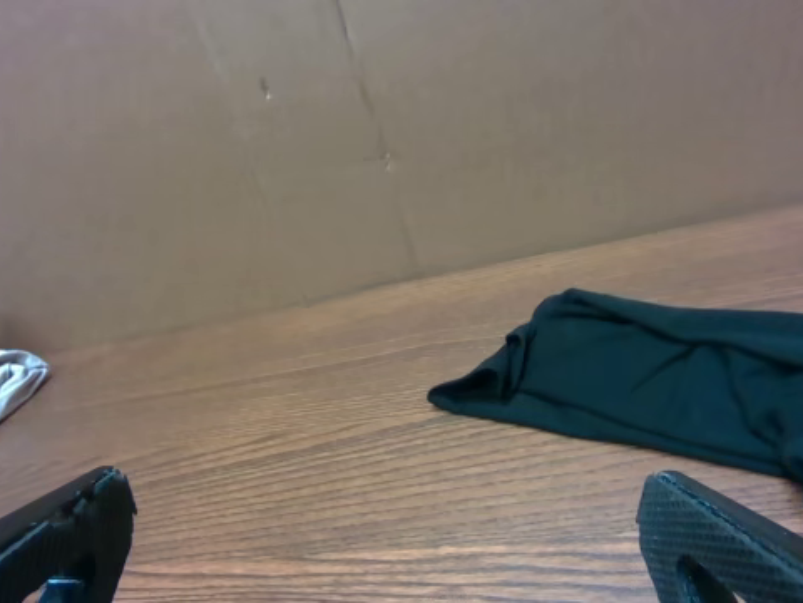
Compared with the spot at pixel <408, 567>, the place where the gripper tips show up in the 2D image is higher.
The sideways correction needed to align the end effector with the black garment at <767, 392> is 219 mm right.
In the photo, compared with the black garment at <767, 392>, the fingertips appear lower.
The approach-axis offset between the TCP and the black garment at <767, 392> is 189 mm.
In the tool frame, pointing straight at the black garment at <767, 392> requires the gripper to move down.
